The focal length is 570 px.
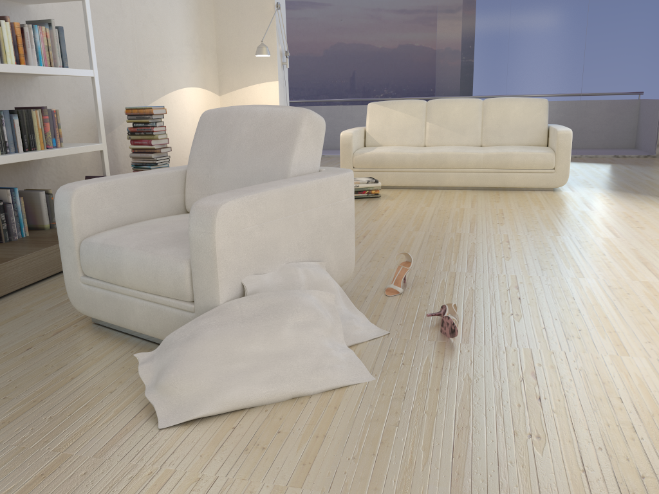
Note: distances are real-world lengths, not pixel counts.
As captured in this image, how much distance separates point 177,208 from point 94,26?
2.49 m

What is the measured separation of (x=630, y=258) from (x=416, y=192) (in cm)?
257

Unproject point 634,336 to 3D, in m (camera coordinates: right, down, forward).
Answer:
(1.13, 0.33, 2.11)

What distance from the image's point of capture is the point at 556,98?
7984 millimetres

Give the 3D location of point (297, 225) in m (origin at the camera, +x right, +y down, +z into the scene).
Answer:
(-0.12, -0.08, 2.14)

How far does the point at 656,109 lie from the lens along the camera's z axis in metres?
7.72

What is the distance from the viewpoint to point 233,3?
243 inches

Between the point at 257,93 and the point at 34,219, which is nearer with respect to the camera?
the point at 34,219

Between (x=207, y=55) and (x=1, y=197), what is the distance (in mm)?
3546

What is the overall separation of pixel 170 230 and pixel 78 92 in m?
2.54

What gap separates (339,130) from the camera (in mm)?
9956

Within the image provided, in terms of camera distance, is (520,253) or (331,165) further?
(331,165)

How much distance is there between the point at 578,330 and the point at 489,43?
678 cm

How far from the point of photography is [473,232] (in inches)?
149

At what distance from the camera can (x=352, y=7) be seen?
13.2 meters

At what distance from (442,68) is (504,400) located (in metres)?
7.32

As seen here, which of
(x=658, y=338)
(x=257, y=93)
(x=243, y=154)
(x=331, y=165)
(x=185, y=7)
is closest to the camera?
(x=658, y=338)

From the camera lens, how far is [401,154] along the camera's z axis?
5.56 meters

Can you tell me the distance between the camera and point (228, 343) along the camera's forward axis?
5.64 feet

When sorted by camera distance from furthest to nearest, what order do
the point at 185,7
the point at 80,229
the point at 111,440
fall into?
1. the point at 185,7
2. the point at 80,229
3. the point at 111,440

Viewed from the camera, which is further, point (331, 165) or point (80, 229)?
point (331, 165)

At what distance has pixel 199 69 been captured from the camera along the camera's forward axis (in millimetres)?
5986

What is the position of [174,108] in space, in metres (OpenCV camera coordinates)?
(-1.50, -1.34, 5.52)
